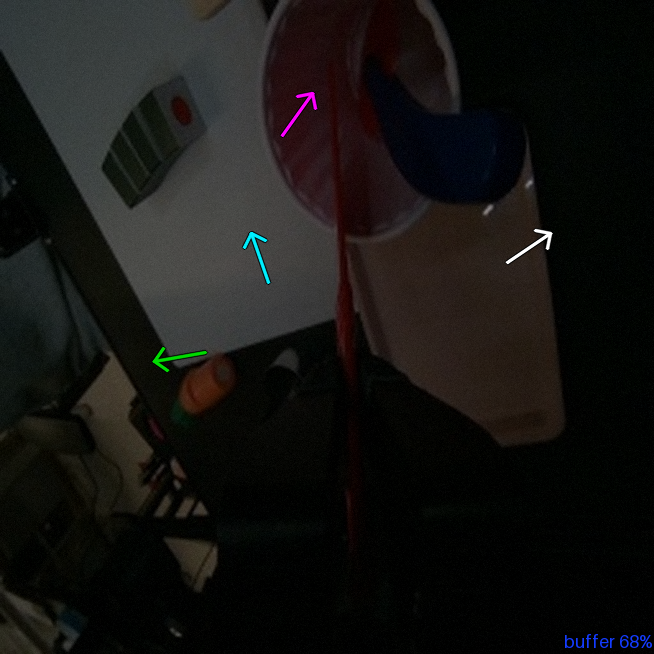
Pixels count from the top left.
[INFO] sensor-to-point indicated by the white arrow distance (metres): 0.286
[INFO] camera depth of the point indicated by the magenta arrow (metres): 0.242
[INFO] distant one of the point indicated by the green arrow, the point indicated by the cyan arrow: point indicated by the green arrow
